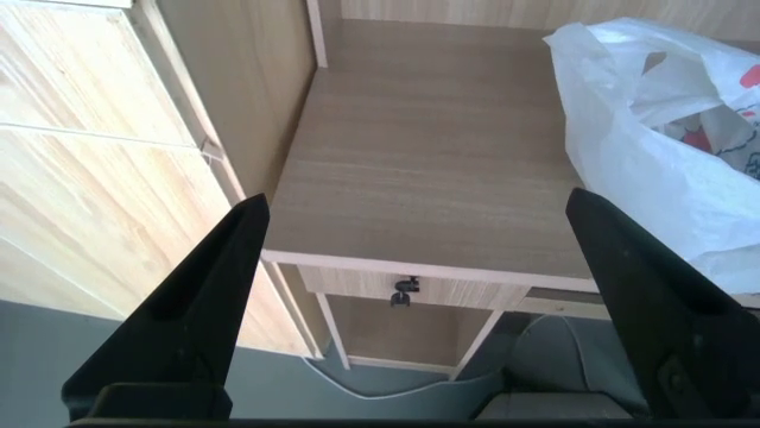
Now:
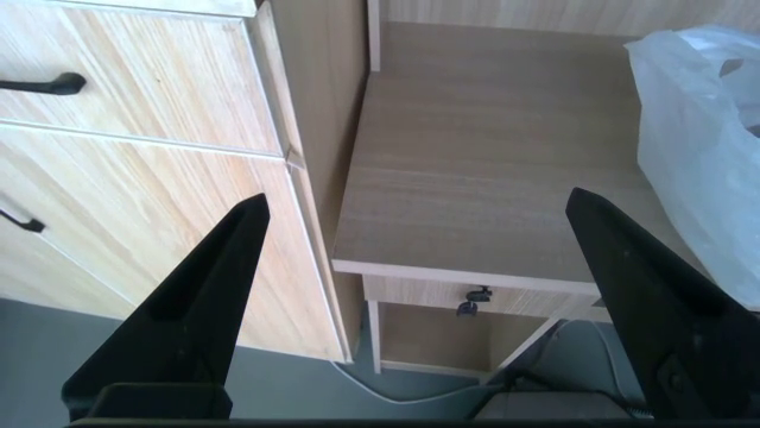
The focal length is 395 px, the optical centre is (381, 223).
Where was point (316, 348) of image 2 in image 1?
[283, 344]
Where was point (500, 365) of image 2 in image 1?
[463, 359]
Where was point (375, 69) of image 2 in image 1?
[323, 65]
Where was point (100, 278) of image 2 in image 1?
[61, 273]
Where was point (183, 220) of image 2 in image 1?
[123, 212]
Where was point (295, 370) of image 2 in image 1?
[265, 366]
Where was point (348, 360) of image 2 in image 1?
[317, 356]
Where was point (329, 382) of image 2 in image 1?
[299, 377]
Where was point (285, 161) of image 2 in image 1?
[201, 151]
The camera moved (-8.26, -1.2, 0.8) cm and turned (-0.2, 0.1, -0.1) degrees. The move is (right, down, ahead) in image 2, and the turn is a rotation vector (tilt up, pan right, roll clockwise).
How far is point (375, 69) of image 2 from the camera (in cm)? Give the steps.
Match in image 1: (323, 65)
Lens distortion: small
Corrected for the turn = (323, 65) rotated by (0.2, -0.1, 0.1) degrees = (322, 63)
Disparity in x = 322 - 375 = -53 px
Pixels from centre = 322 - 381 = -59 px
Depth = (focal length * move right - pixels from centre * move ahead) / disparity = (395 * (-8.26) - (-59) * 0.8) / (-53) = (-3262.7 - (-47.2)) / (-53) = -3215.5 / (-53) = 60.7 cm
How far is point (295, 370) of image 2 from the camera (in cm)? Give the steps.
Match in image 1: (265, 366)
Lens distortion: small
Corrected for the turn = (265, 366) rotated by (0.2, -0.1, 0.1) degrees = (264, 364)
Disparity in x = 264 - 295 = -31 px
Pixels from centre = 264 - 381 = -117 px
Depth = (focal length * move right - pixels from centre * move ahead) / disparity = (395 * (-8.26) - (-117) * 0.8) / (-31) = (-3262.7 - (-93.6)) / (-31) = -3169.1 / (-31) = 102.2 cm
